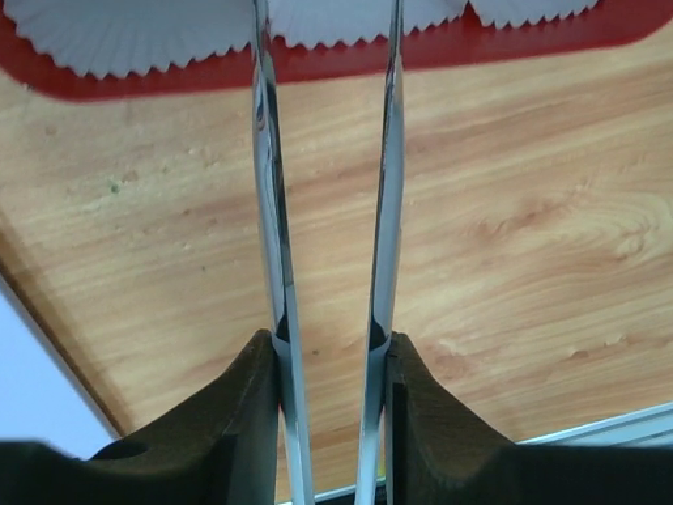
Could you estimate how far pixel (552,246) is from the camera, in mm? 274 mm
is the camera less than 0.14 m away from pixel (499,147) no
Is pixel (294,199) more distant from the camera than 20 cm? yes
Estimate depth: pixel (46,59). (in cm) 16.0 cm
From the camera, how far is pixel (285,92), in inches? 8.3 in
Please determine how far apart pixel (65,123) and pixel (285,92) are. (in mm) 82 mm
